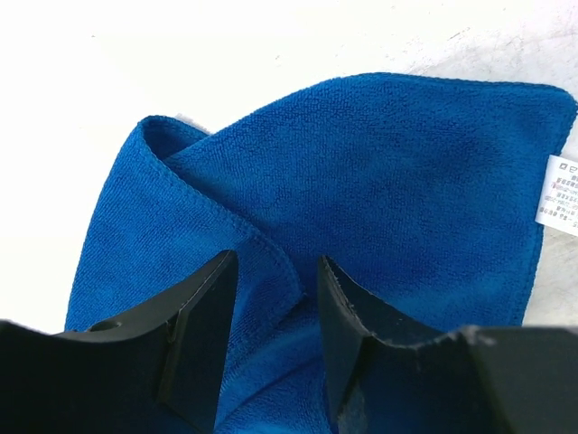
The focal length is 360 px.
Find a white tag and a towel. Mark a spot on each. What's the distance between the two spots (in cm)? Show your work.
White tag: pixel (560, 193), depth: about 13.3 cm
Towel: pixel (379, 173), depth: about 14.1 cm
Difference across the image: about 6.8 cm
Depth difference = 14.1 - 13.3 = 0.8 cm
Distance = sqrt(difference across the image^2 + depth difference^2) = sqrt(6.8^2 + 0.8^2) = 6.8 cm
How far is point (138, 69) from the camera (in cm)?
15.6
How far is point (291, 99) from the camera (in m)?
0.131
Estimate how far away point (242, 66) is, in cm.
14.7
